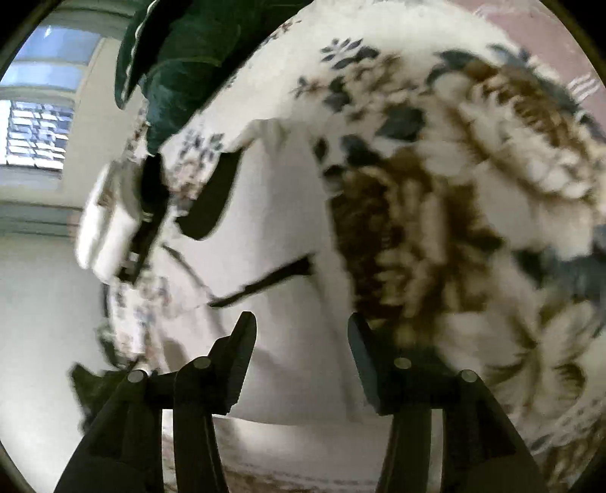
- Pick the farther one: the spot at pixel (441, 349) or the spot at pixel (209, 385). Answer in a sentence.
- Between the spot at pixel (441, 349) and the spot at pixel (209, 385), the greater distance from the camera belongs to the spot at pixel (441, 349).
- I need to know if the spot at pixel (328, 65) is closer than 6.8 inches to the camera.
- no
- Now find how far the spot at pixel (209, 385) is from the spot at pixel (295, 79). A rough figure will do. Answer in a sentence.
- The straight-line distance between the spot at pixel (295, 79) and the spot at pixel (209, 385) is 13 inches.
